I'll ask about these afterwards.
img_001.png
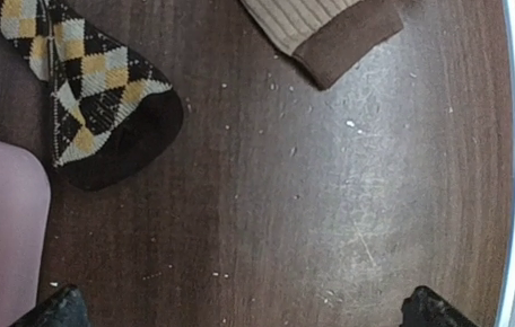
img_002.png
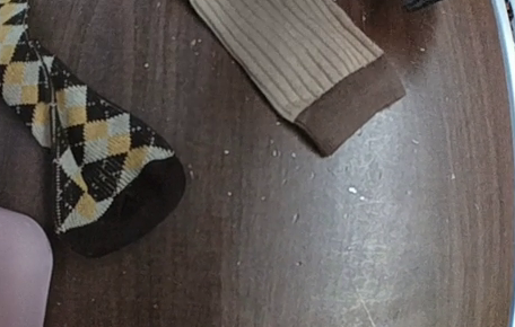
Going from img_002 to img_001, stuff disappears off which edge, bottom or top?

top

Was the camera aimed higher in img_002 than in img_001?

yes

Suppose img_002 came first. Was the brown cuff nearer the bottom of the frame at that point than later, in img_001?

yes

